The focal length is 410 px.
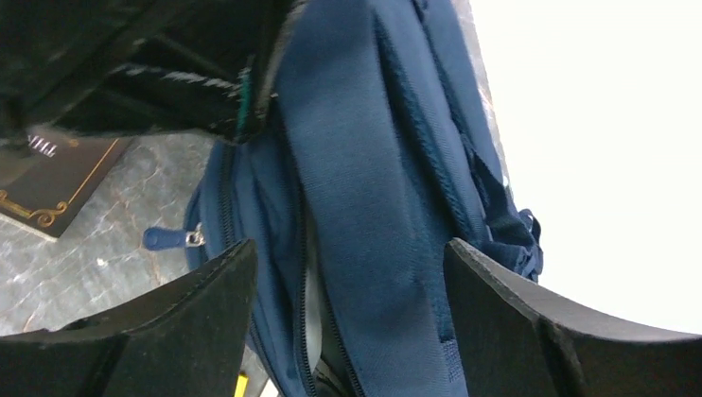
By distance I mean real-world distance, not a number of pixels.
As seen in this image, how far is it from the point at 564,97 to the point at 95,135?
60.8 cm

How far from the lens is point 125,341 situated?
0.061 meters

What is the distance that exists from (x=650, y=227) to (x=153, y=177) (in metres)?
0.588

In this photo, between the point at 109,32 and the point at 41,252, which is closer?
the point at 109,32

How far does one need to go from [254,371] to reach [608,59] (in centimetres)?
55.5

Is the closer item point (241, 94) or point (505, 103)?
point (241, 94)

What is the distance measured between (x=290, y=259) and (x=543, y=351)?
0.392ft

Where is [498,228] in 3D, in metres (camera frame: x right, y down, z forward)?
(0.084, 0.017, 0.232)

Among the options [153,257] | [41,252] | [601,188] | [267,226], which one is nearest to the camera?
[267,226]

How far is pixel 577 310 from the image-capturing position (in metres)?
0.083

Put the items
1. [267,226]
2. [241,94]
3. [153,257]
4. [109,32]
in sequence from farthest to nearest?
[153,257]
[267,226]
[241,94]
[109,32]

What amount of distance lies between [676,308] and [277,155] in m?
0.612

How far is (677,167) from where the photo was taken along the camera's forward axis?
0.495 m

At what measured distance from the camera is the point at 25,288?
25.0cm

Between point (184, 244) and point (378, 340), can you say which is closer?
point (378, 340)

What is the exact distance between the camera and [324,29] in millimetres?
130

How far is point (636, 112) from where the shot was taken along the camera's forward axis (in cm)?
51.2

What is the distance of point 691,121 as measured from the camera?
0.476 meters

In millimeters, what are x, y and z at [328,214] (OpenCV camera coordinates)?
(-7, 5, 131)

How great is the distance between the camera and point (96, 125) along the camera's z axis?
0.309 feet

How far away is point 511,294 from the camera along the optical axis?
91mm

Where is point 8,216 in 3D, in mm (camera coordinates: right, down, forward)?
(-202, 11, 240)
